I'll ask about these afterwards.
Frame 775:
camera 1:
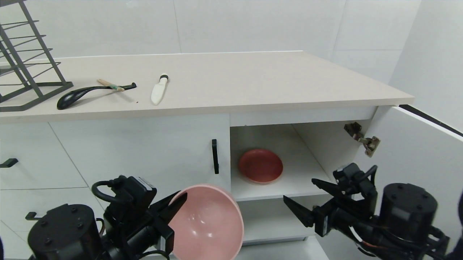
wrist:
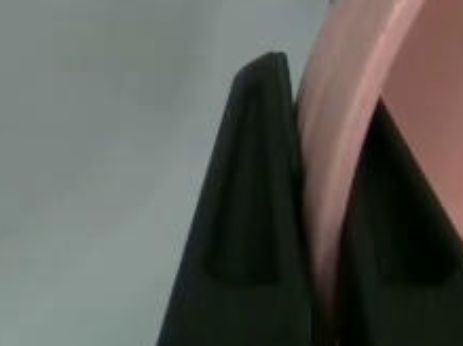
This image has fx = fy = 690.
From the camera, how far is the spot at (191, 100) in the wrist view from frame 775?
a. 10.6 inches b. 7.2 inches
a
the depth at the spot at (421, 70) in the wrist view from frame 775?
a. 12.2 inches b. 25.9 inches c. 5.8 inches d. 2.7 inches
c
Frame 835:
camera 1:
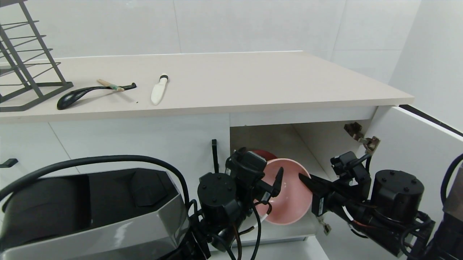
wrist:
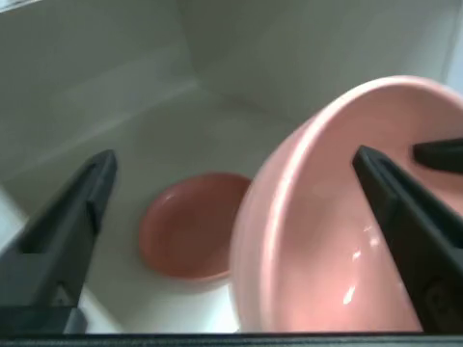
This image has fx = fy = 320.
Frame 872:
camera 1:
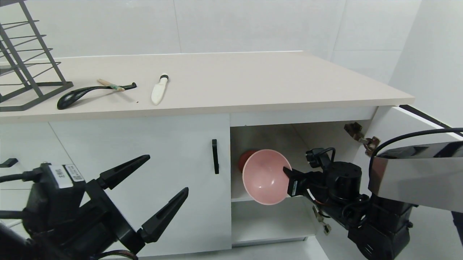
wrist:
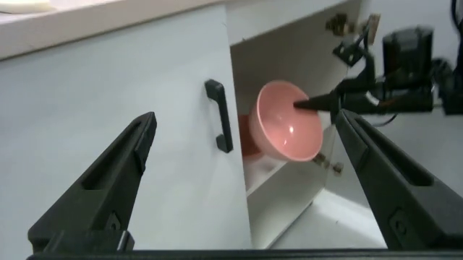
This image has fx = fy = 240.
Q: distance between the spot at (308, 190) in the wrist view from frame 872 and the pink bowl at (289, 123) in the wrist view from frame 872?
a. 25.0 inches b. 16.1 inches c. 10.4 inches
b
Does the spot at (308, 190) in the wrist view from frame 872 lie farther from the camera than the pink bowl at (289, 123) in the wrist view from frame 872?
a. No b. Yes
b
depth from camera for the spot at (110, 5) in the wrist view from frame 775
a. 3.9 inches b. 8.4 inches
b
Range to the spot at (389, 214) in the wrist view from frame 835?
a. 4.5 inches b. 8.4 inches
a
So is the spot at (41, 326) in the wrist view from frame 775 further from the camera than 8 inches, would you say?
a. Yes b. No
a
